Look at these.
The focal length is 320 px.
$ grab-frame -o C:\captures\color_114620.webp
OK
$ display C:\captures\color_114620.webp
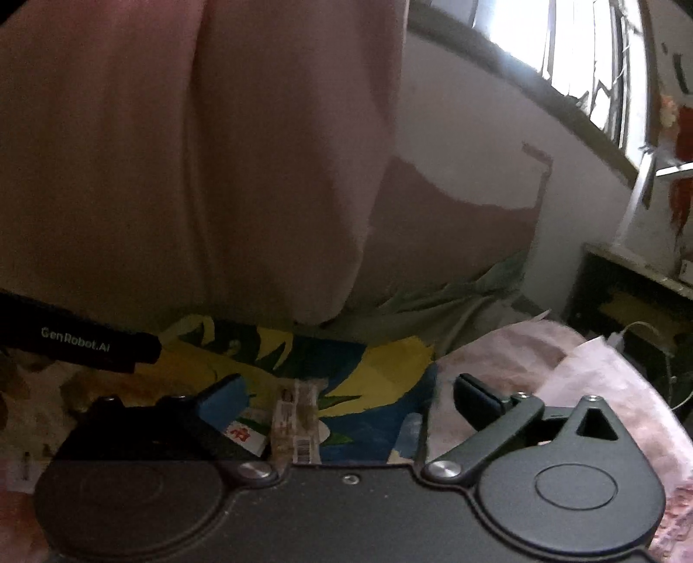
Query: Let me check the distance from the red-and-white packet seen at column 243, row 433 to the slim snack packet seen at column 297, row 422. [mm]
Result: It comes to 49 mm.
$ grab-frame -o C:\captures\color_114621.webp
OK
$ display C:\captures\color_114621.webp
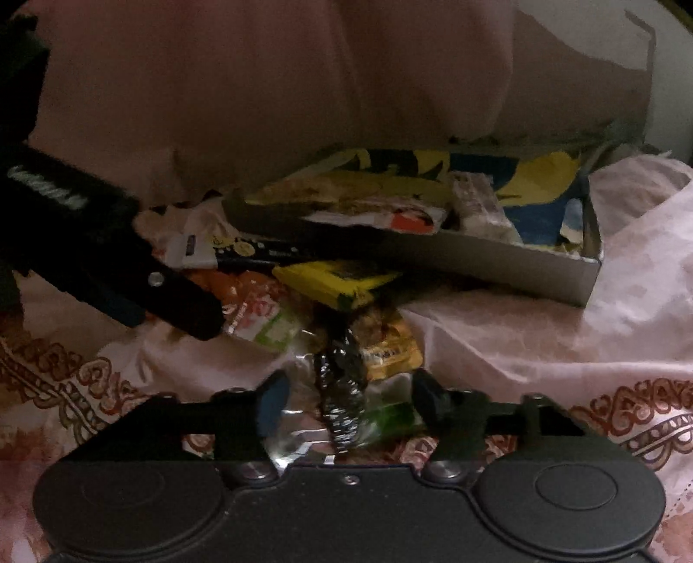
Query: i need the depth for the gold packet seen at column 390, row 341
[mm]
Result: Estimated at 187 mm.
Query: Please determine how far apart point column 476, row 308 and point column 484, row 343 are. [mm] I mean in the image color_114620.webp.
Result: Estimated: 104 mm.
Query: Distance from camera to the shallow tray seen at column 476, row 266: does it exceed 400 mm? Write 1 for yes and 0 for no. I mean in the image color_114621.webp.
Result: 0
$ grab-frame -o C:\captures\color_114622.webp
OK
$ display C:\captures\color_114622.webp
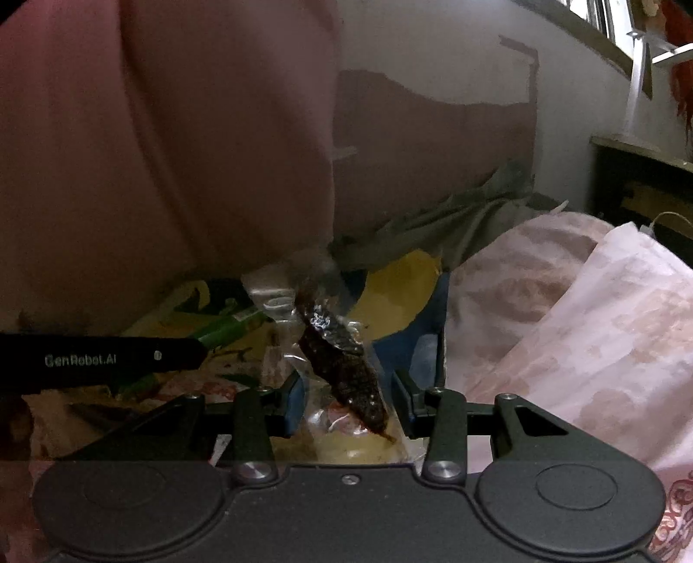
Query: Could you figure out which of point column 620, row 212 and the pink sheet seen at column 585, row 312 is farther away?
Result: Point column 620, row 212 is further away.
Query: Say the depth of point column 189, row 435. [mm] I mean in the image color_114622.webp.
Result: It's roughly 66 mm from the lens.
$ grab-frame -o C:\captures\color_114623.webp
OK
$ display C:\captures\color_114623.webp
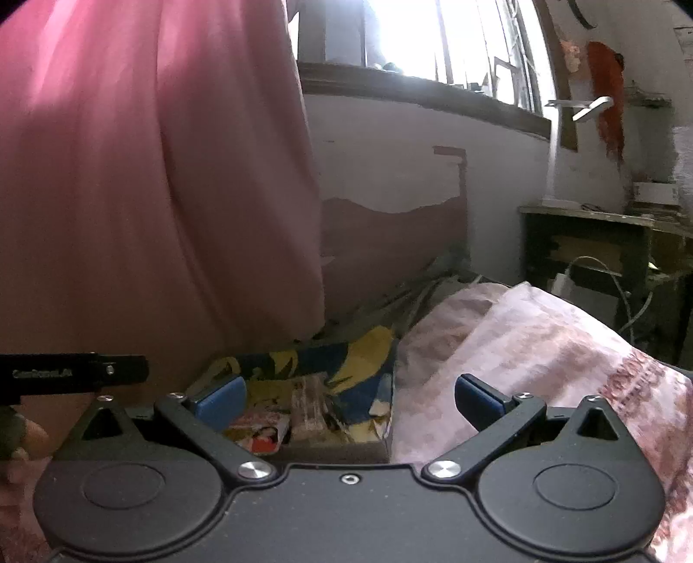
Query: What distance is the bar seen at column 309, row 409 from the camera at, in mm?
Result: 372 mm from the camera.
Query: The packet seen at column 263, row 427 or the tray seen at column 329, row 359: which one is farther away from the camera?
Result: The tray sits farther back.
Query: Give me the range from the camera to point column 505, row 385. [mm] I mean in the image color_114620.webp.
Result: Estimated at 306 mm.
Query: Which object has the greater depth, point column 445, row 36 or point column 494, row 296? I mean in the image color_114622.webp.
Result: Probably point column 445, row 36.
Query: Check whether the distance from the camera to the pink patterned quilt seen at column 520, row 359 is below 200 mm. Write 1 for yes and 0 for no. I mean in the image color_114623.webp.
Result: 0
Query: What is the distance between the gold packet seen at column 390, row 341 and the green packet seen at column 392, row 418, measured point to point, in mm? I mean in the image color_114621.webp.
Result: About 46 mm.
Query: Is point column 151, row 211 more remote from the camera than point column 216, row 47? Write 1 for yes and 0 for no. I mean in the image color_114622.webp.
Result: 1
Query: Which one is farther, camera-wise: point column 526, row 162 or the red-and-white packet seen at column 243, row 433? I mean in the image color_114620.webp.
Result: point column 526, row 162
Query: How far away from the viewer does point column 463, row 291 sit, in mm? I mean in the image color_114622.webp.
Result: It's about 297 mm away.
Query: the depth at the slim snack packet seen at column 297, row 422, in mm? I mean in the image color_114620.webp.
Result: It's roughly 252 mm from the lens.
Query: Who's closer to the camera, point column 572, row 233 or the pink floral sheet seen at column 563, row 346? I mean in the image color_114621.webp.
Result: That's the pink floral sheet seen at column 563, row 346.
